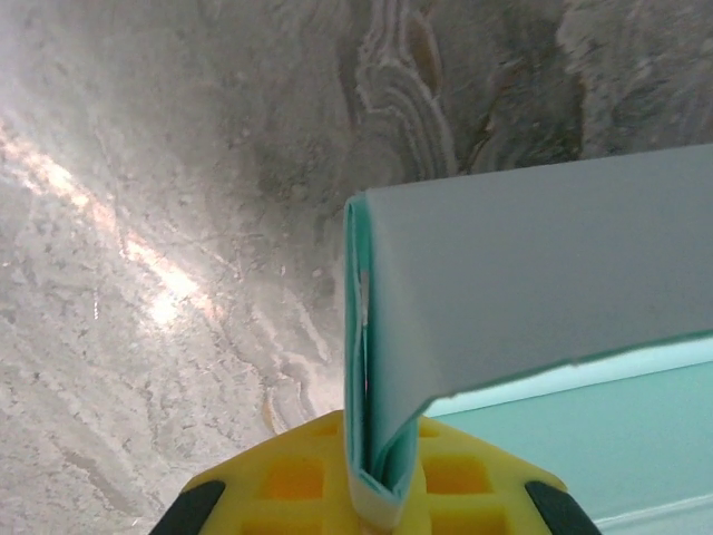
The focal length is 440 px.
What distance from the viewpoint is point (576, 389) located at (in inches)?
5.66

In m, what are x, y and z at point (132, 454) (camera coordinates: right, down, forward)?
(-0.072, 0.058, 0.136)

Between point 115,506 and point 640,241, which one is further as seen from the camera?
point 115,506

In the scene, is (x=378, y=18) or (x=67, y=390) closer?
(x=378, y=18)

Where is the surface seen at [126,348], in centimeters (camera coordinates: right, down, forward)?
(-6.0, 2.1, 11.1)

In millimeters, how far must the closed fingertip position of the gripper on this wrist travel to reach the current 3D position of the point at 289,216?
52

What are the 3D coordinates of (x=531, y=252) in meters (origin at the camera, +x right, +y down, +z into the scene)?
(0.025, -0.002, 0.065)

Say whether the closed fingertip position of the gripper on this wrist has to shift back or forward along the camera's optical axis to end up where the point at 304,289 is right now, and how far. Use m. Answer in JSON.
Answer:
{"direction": "forward", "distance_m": 0.025}

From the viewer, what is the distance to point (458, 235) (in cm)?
6.8

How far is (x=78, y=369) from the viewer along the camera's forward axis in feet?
0.36

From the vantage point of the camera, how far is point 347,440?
2.86 inches

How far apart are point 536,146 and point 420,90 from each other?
0.04 metres

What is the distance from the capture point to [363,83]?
3.54 inches

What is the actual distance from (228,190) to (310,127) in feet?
0.07

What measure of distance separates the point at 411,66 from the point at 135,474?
5.81 inches

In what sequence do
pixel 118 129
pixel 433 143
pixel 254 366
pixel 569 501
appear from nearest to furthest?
pixel 569 501
pixel 118 129
pixel 433 143
pixel 254 366

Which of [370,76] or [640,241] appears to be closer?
[640,241]

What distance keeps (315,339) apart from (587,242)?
0.08m

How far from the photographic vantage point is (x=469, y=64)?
3.71 inches

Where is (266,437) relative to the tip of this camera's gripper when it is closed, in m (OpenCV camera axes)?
(-0.034, 0.024, 0.058)

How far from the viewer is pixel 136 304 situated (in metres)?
0.10

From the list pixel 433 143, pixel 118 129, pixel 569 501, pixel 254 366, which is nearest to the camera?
pixel 569 501

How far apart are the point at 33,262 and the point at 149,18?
56 mm

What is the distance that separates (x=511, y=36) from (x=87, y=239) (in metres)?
0.10

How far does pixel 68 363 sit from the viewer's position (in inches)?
4.28

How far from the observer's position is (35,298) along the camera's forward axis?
9.6 cm

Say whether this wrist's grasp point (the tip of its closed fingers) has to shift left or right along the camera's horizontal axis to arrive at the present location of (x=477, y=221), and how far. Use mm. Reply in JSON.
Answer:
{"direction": "right", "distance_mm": 17}
